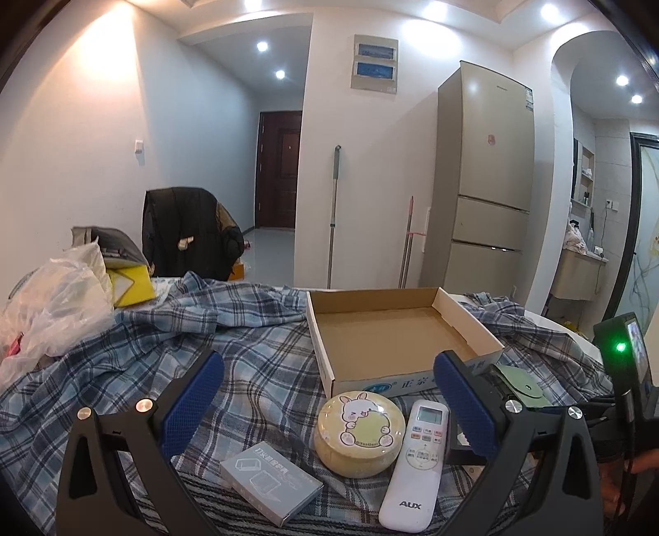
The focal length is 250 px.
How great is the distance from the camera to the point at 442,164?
1.359 meters

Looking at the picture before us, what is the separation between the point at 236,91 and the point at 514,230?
3.664 metres

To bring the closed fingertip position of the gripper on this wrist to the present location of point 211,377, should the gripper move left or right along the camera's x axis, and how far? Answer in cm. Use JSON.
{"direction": "left", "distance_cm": 4.8}

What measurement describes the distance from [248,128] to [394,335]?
4217mm

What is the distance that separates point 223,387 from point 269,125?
180.08 inches

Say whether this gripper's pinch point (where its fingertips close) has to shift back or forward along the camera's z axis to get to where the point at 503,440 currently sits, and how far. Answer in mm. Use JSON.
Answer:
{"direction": "back", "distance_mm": 83}

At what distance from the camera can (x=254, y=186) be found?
4.161 m

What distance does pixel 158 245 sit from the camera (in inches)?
47.85

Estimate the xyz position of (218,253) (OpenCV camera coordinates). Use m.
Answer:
(-0.648, -0.147, 1.379)

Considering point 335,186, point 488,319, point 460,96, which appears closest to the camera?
point 488,319

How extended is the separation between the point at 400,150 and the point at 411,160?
9.8 centimetres

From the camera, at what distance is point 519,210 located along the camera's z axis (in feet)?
3.687

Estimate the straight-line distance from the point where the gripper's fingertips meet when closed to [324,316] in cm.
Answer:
25.6

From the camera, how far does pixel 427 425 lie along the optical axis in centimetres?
19.4

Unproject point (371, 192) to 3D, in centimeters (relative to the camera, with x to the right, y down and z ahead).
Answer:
(28.8, -58.1, 163.5)

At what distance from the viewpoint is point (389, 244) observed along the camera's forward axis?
1.743m

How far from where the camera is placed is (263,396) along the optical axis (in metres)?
0.215

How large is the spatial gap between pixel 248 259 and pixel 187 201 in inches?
64.12

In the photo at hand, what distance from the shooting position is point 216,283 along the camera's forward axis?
47.0cm

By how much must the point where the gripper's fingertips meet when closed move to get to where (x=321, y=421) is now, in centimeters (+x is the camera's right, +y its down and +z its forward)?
(-0.6, 7.3, 3.8)

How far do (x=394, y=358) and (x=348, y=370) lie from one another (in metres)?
0.067

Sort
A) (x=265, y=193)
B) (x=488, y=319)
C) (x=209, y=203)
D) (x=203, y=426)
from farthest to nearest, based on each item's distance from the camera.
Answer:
(x=265, y=193), (x=209, y=203), (x=488, y=319), (x=203, y=426)

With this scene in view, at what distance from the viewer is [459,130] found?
1.052m

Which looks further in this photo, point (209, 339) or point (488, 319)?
point (488, 319)

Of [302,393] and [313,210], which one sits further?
[313,210]

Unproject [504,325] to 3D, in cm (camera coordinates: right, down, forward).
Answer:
(28.5, 7.7, 33.4)

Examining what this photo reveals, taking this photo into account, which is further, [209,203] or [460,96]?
[209,203]
